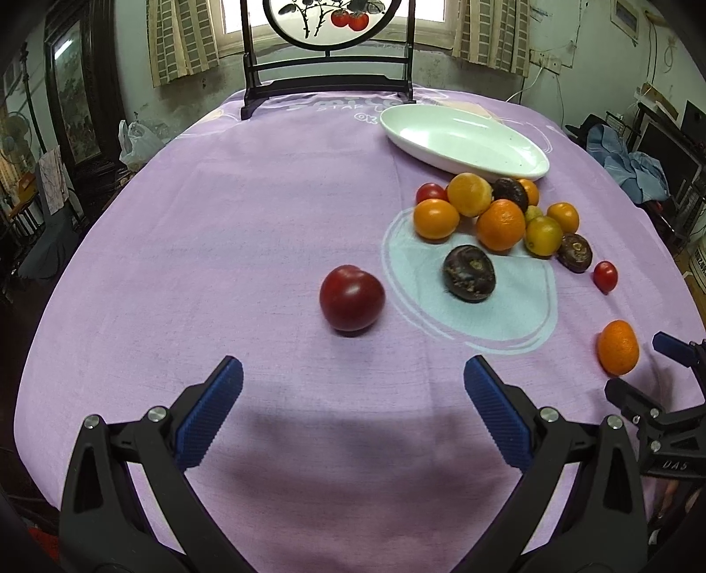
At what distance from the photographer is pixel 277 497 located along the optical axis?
0.338ft

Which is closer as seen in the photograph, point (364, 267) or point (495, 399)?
point (495, 399)

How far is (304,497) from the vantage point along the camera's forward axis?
10.4 cm

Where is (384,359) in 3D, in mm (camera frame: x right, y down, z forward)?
(19, 47, 155)

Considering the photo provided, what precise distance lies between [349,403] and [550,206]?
0.281 meters

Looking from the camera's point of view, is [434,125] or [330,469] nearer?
[330,469]

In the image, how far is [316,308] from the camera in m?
0.178

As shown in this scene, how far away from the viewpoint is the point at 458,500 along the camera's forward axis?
0.098 metres

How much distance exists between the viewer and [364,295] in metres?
0.149

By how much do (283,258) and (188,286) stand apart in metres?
0.082

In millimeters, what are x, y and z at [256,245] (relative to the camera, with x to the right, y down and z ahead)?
(-80, -28, 215)

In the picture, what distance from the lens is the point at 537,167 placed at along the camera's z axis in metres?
0.295

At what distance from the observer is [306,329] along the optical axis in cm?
16.8

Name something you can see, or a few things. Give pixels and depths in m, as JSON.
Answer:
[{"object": "round painted panel", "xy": [329, 84], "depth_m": 0.472}, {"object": "dark red plum", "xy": [352, 298], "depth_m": 0.148}, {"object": "dark fruit", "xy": [469, 273], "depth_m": 0.175}]

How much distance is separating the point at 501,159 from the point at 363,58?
353 mm

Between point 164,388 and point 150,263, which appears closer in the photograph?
point 164,388

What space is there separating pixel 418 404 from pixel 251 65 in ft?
2.125

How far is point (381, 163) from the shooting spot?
29.9 centimetres
